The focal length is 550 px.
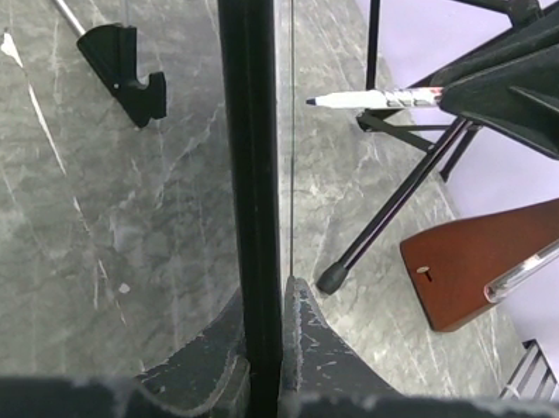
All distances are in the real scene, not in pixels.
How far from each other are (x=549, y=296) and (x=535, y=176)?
17.6 cm

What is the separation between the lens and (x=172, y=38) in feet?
1.53

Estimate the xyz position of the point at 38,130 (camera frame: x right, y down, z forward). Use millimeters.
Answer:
(-142, -46, 330)

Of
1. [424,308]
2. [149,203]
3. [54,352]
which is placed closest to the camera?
[54,352]

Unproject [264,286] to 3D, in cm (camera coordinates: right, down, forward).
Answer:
(-0.2, 1.2, 8.6)

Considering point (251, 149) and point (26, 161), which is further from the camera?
point (26, 161)

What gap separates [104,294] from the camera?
1.037 feet

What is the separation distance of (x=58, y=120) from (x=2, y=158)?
49 mm

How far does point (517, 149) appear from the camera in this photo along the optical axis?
0.78 metres

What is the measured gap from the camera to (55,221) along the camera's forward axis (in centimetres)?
31.3

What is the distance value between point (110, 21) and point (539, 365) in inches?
28.32

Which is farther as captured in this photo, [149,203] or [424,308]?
[424,308]

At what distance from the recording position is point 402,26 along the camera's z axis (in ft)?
2.81

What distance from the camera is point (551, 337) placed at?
78.8 cm

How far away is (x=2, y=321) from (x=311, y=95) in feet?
1.39

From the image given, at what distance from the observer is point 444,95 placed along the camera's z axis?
0.931 ft

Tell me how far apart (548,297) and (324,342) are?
793mm

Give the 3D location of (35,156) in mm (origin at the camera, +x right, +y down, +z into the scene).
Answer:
(-140, -30, 322)

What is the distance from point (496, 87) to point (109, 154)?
0.780 feet

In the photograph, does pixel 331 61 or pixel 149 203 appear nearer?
pixel 149 203

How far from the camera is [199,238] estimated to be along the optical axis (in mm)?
389

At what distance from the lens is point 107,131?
36.9cm

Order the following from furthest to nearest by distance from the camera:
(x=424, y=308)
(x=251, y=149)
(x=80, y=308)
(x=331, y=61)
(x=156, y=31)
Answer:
1. (x=331, y=61)
2. (x=424, y=308)
3. (x=156, y=31)
4. (x=80, y=308)
5. (x=251, y=149)
